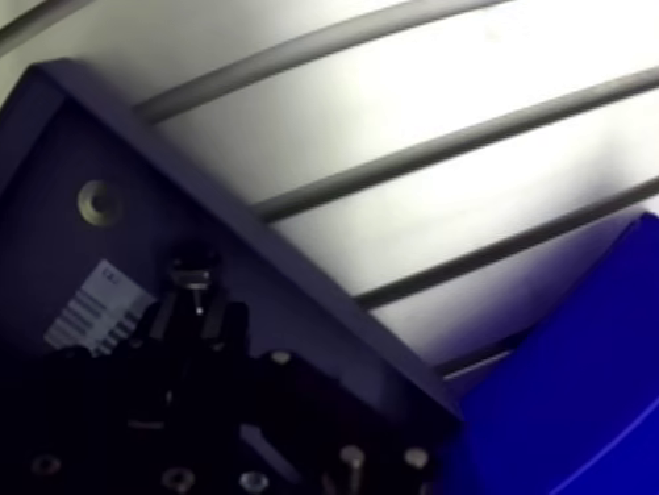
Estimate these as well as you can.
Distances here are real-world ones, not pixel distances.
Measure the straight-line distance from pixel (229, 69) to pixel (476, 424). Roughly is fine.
Roughly 18 centimetres
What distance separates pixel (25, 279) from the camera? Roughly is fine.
Roughly 17 centimetres
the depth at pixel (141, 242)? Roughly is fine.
Roughly 17 centimetres
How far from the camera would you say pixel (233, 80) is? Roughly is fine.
Roughly 17 centimetres
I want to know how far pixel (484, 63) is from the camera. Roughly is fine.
Roughly 17 centimetres
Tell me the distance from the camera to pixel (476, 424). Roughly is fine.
Roughly 21 centimetres
